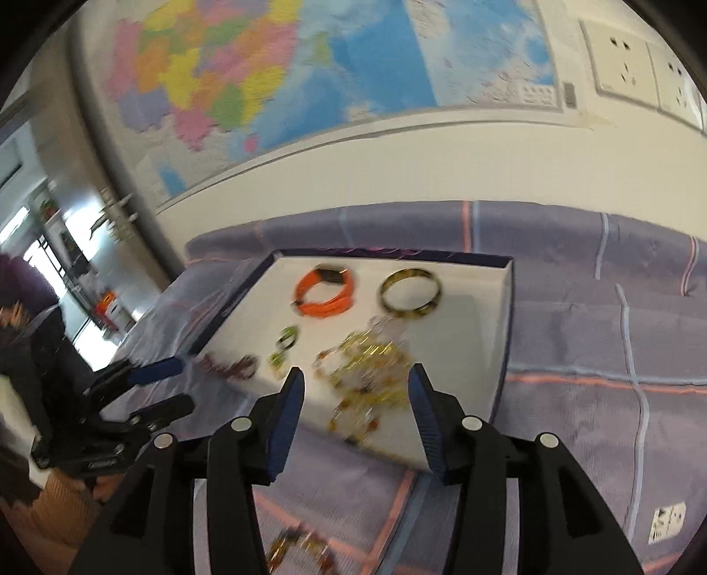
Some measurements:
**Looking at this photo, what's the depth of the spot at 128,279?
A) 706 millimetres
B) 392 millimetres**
A

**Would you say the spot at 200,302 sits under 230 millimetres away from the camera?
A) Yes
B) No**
B

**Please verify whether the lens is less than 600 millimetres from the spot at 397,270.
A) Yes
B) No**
A

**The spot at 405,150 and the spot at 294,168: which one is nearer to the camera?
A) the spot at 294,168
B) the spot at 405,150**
B

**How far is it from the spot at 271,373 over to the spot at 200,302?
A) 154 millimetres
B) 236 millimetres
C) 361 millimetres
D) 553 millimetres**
B

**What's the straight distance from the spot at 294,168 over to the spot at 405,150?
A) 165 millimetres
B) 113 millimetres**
A

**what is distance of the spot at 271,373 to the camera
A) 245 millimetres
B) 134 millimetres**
A

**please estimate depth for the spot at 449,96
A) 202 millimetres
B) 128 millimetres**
A

